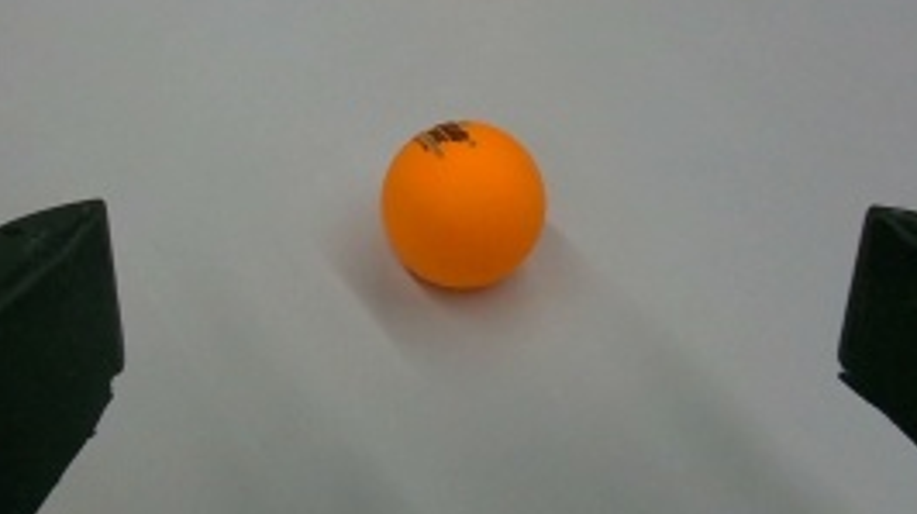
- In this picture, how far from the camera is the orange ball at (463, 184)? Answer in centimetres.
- 16.4 centimetres
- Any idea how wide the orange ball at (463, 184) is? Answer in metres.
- 0.036 metres
